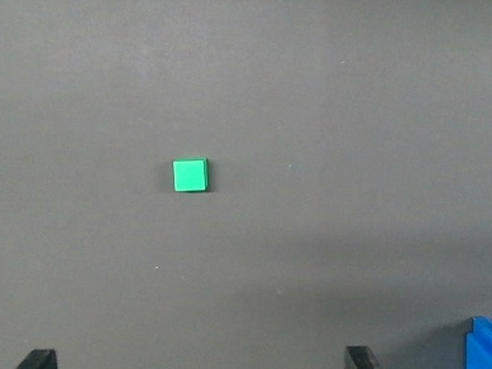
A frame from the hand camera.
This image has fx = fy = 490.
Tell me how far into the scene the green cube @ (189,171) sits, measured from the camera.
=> 56.9 cm
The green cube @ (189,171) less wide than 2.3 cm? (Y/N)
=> N
